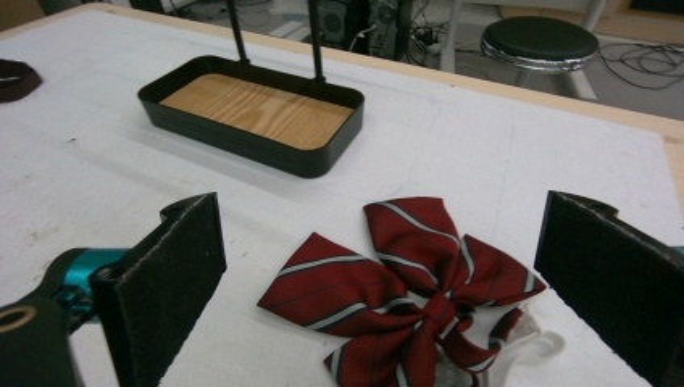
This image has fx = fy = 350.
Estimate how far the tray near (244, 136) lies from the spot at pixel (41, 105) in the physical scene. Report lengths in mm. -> It's about 255 mm.
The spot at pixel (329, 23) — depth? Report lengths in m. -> Close to 1.500 m.
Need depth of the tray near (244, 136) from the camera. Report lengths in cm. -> I'd estimate 28.1 cm.
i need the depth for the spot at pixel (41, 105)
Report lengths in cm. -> Estimated at 36.4 cm.
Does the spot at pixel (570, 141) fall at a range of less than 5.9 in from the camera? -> no
